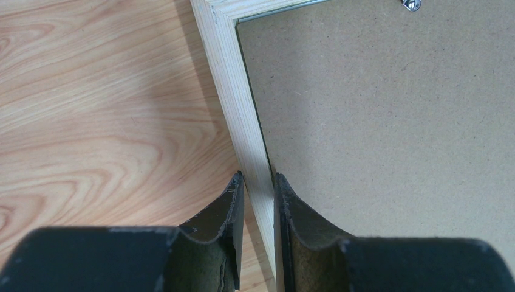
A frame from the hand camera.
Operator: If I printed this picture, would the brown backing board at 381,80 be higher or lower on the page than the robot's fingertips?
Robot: Higher.
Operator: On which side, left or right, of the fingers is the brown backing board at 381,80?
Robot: right
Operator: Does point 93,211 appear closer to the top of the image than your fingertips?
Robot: No.
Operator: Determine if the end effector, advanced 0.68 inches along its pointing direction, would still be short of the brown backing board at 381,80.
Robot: Yes.
